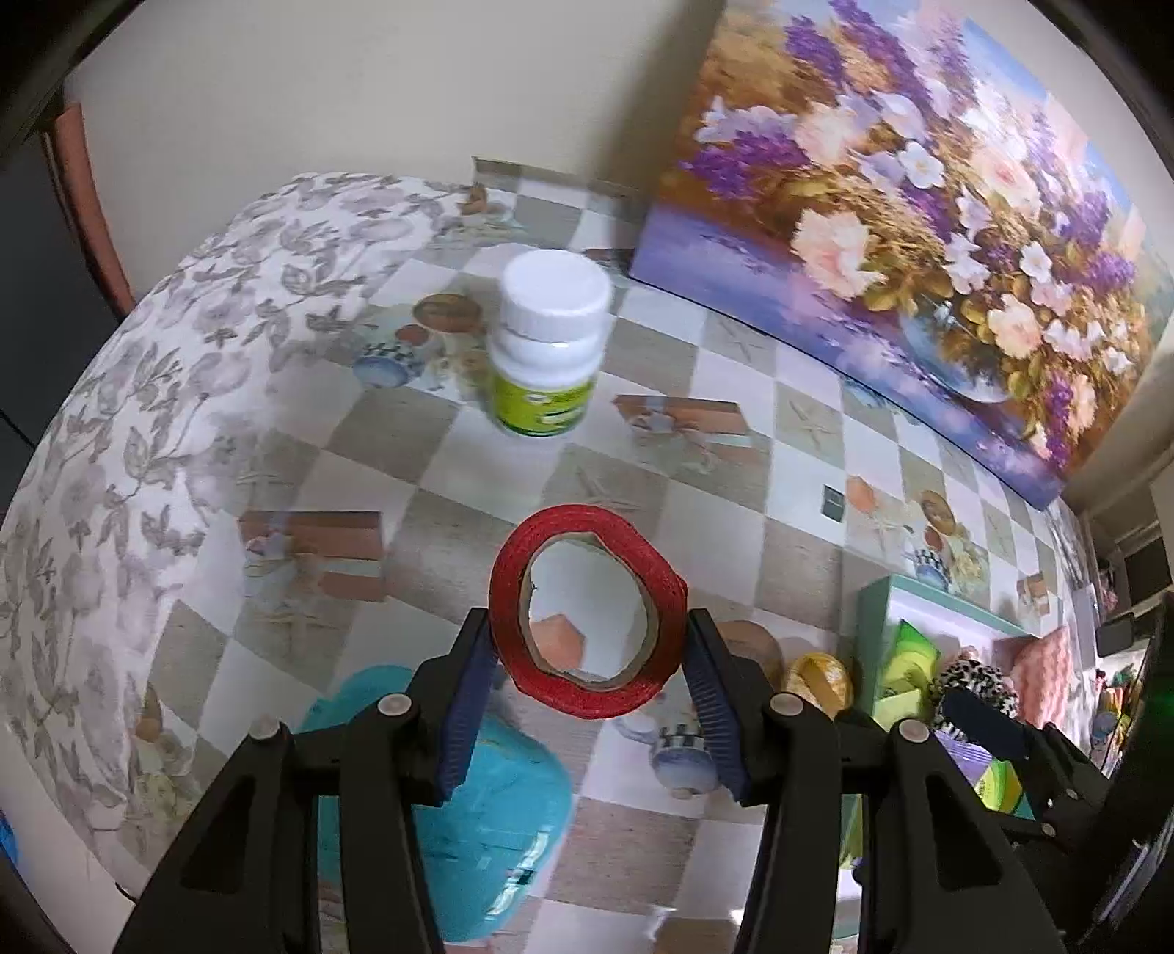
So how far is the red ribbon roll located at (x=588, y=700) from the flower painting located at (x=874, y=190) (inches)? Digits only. 15.2
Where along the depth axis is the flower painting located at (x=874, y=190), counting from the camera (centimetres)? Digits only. 22.8
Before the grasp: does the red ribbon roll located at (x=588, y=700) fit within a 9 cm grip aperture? Yes.
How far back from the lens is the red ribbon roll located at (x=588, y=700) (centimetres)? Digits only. 11.0
